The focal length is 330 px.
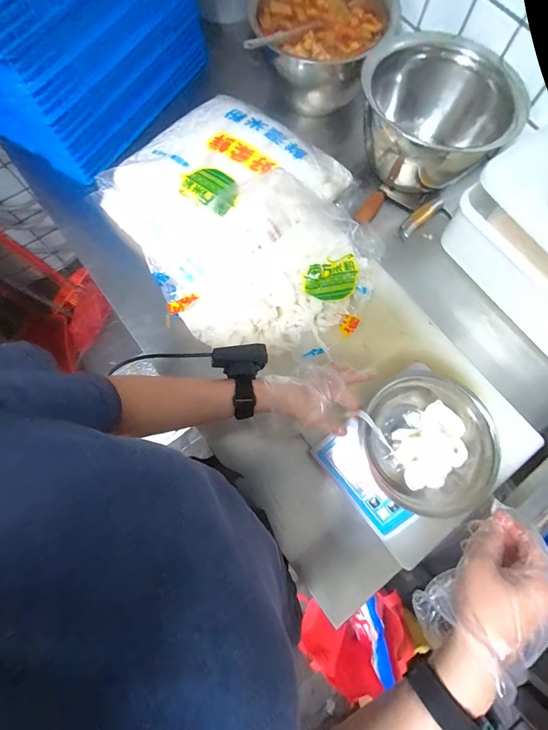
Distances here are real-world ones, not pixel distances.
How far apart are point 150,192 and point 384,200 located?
464 millimetres

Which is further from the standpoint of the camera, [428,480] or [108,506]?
[428,480]

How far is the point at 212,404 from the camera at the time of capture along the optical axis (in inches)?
15.96

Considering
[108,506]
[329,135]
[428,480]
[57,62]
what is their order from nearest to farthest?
1. [108,506]
2. [428,480]
3. [57,62]
4. [329,135]

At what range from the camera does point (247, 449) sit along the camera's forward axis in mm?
693

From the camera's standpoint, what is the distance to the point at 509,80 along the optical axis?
1.797 feet

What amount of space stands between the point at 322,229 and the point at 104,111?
484 millimetres

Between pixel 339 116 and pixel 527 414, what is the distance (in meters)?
0.765

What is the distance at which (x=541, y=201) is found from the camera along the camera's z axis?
1.724 ft

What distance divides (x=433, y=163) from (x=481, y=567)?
647mm

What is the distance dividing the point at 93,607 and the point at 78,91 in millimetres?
773

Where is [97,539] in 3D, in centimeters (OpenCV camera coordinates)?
(-9.2, 9.2, 17.3)

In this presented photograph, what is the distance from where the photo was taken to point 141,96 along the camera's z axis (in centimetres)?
68.4

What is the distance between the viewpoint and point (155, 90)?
707 mm

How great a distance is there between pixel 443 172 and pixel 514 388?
0.460m

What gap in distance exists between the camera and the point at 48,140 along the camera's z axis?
24.54 inches

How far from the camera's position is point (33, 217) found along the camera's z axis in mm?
1277

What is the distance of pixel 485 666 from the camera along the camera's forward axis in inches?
10.29

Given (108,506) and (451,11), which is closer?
(108,506)

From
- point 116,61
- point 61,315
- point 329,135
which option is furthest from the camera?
point 61,315

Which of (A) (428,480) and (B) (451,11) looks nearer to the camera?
(A) (428,480)

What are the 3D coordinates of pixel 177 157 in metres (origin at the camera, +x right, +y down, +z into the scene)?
(-0.174, -0.374, 0.596)

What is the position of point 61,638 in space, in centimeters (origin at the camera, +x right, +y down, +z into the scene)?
(-9.1, 11.7, 14.1)
